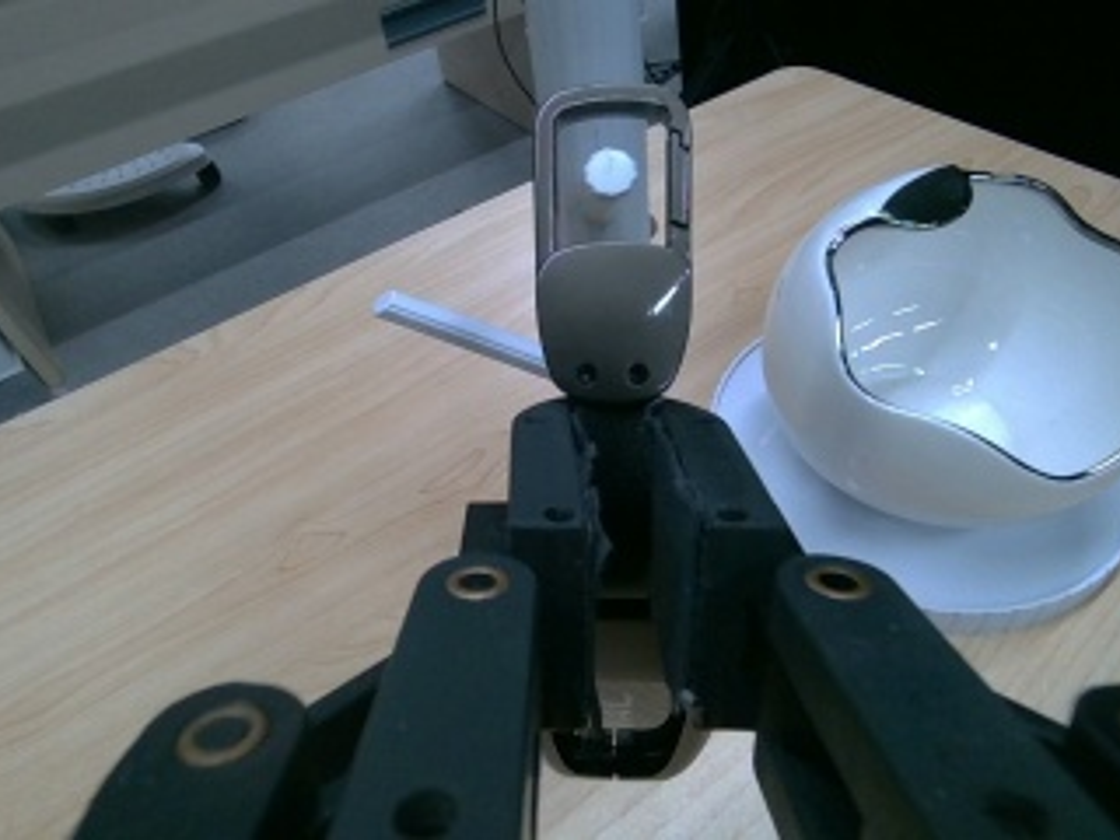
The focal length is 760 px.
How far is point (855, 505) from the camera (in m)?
0.301
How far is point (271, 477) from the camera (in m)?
0.363
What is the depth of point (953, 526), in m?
0.264
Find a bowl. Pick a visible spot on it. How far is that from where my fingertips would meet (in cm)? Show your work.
Where the fingertips would meet: pixel (600, 470), depth ~ 11.4 cm
Bowl: pixel (971, 327), depth ~ 31.7 cm
Forward = object depth - fingertip depth = 31.7 - 11.4 = 20.3 cm
Right of the fingertips ~ 17.3 cm
Down from the fingertips ~ -4.7 cm
Straight-line distance = sqrt(forward**2 + right**2 + down**2) = sqrt(20.3**2 + 17.3**2 + (-4.7)**2) = 27.1 cm
